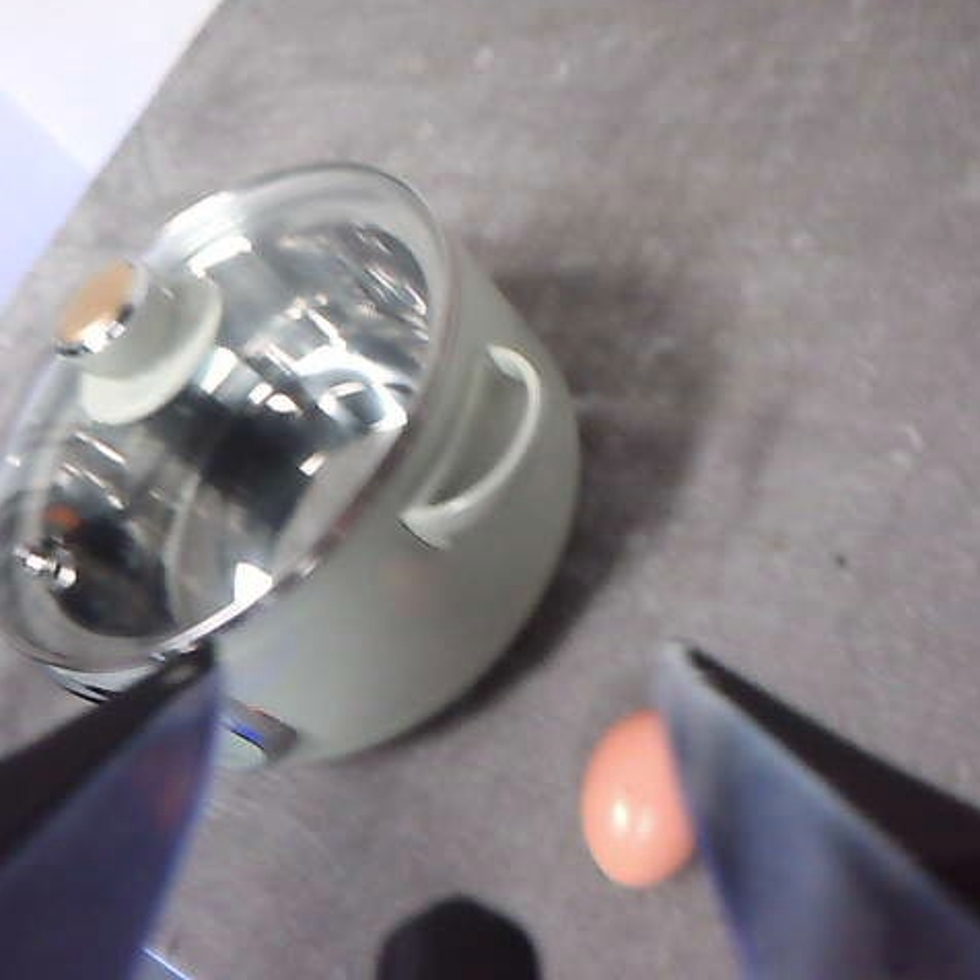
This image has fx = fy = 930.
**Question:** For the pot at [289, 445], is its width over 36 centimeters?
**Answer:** no

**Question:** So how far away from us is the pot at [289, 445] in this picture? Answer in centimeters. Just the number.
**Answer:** 49.3

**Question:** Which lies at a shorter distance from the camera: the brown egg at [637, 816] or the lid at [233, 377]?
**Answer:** brown egg

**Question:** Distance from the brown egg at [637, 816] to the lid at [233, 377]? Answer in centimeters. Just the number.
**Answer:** 28.8

